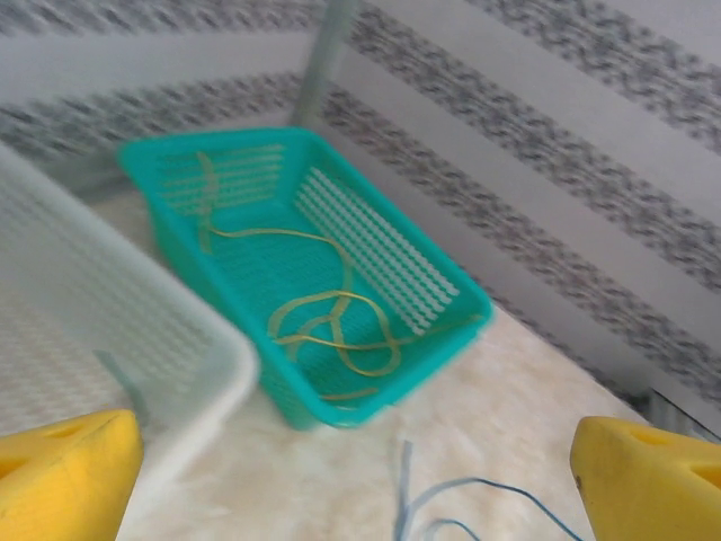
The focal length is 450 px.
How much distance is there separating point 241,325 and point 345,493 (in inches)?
6.93

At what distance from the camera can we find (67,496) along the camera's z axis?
2.87 inches

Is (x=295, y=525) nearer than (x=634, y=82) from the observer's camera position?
Yes

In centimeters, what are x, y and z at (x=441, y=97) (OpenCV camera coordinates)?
(13.2, -26.4, 66.0)

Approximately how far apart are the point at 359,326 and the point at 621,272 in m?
0.393

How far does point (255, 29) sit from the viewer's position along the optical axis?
58.9cm

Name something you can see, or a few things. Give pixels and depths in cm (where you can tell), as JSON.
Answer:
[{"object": "teal basket", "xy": [383, 254], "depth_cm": 54.5}, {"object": "blue cable", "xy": [504, 487]}, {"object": "yellow cable", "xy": [338, 295]}]

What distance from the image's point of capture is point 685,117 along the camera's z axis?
1.691 feet

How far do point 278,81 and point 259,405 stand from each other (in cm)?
51.6

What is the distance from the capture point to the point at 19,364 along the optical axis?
34.7 centimetres

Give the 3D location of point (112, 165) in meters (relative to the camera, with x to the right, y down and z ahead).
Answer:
(-0.297, -0.135, 0.542)

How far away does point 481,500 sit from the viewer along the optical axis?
429 mm

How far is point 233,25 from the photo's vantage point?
555 millimetres

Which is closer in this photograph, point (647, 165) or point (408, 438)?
point (408, 438)

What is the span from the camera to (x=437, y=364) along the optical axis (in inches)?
15.35

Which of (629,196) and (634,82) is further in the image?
(629,196)

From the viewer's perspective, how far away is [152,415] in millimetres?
360

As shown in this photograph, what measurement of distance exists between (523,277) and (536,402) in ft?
0.728
